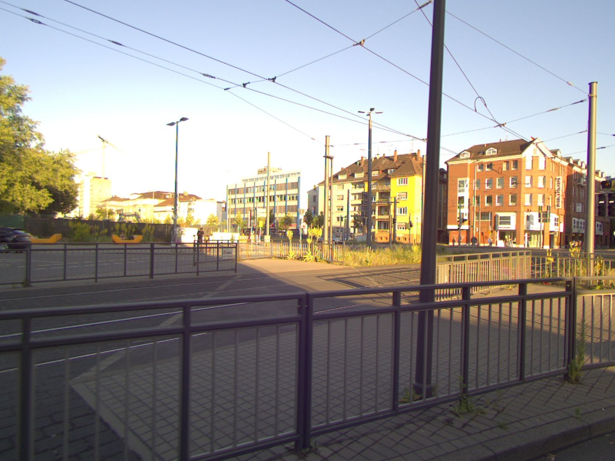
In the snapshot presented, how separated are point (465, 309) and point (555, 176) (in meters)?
83.6

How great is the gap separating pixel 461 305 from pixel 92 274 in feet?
28.1

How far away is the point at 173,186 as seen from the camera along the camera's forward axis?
89.1 ft

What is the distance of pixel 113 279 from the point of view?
31.2 ft

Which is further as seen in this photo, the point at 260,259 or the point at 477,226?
the point at 477,226

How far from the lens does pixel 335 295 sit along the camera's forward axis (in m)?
8.40

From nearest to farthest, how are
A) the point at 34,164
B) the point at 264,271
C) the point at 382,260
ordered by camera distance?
the point at 264,271 → the point at 382,260 → the point at 34,164

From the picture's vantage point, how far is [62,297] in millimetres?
7278

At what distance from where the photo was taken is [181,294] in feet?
25.7

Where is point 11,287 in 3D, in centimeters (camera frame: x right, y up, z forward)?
(-629, -116, 819)

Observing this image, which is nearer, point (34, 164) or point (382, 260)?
point (382, 260)

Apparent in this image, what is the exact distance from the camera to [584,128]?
13358 mm

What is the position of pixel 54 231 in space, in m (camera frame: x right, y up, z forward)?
(-23.00, -0.12, 35.07)

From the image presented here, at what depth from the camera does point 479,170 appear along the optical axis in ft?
262

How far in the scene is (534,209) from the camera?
7496 centimetres

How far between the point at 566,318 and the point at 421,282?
491cm

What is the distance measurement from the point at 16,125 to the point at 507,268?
59.2 metres

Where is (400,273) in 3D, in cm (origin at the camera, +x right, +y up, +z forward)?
(304, -137, 1302)

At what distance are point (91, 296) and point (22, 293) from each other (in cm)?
143

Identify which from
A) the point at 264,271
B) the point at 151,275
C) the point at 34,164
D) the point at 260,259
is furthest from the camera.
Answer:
the point at 34,164

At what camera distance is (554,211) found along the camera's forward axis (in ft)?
262

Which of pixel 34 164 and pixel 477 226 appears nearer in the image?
pixel 34 164

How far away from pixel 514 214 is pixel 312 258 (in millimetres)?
69762
